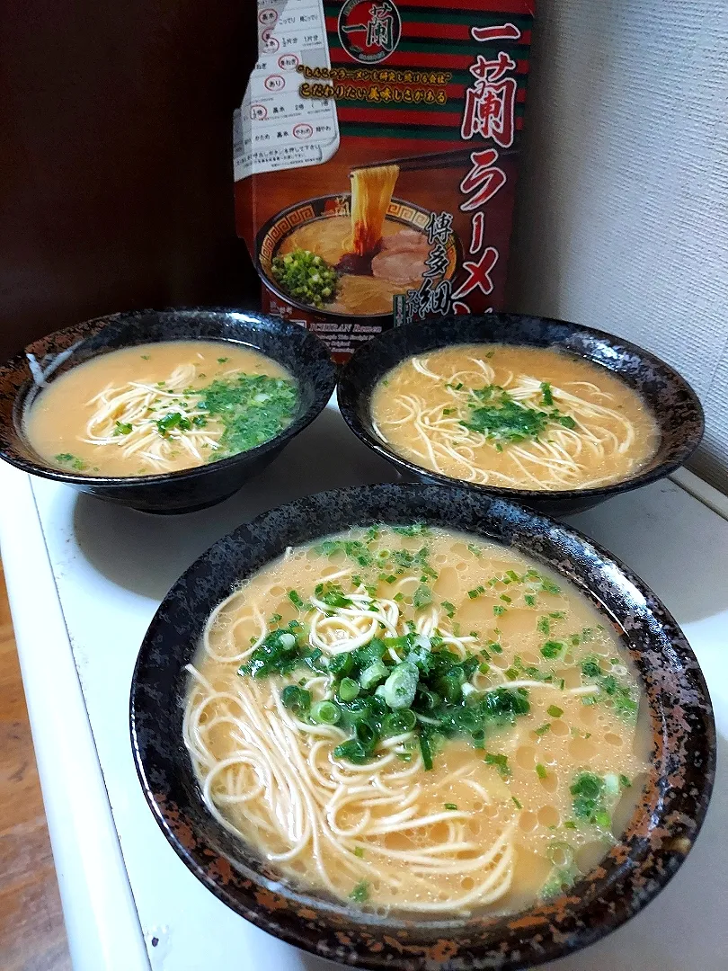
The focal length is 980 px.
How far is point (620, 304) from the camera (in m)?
0.64
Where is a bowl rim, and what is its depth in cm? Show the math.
Location: (505, 490)
Edge pixels: (339, 391), (703, 432)
Apparent span = sqrt((703 - 339)**2 + (432 - 391)**2) = 366 px
Physical span ~ 19.1 cm
Depth = focal length * physical span / apparent span = 980 * 19.1 / 366 = 51.1 cm
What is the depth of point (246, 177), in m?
0.64
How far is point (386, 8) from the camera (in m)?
0.59
